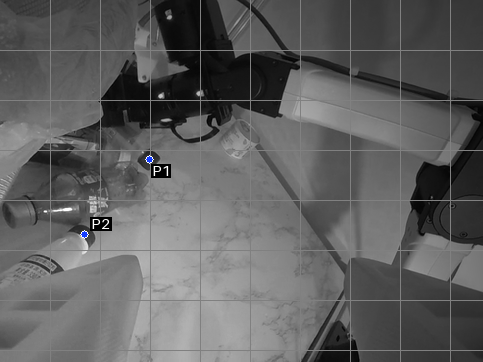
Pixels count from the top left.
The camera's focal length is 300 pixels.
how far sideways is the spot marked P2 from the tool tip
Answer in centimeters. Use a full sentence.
The left/right displacement of the spot marked P2 relative to the tool tip is 17.9 cm to the left.
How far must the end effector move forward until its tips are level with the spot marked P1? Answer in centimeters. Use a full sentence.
The remaining forward travel before the fingers are even with the spot marked P1 is 34.6 cm.
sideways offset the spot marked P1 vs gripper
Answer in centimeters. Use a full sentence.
I need to move sideways to line up with the spot marked P1, and the move is 14.9 cm to the left.
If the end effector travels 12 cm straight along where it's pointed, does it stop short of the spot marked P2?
Yes.
